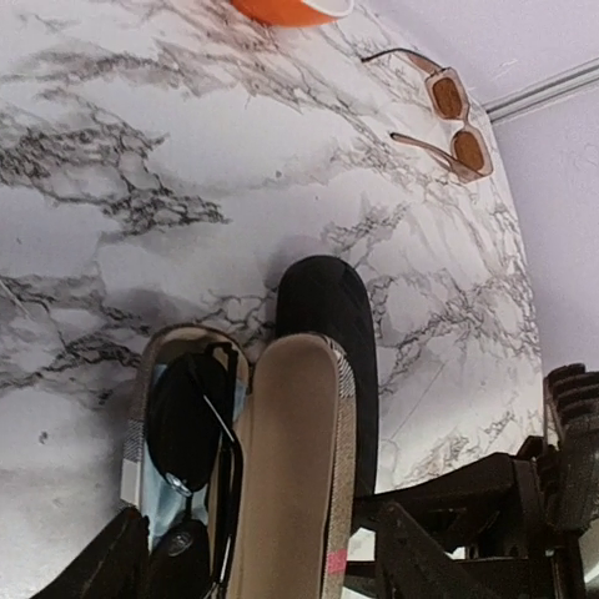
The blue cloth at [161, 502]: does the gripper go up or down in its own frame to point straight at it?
down
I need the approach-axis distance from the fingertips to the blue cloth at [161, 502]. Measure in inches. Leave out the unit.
1.6
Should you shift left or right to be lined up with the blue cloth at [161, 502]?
left
